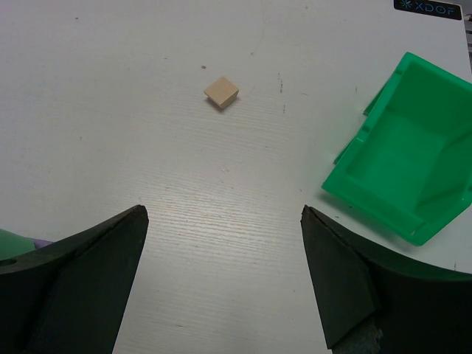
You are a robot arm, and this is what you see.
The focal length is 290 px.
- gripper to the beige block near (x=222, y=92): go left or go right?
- left
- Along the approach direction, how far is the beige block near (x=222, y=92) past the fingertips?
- around 240 mm
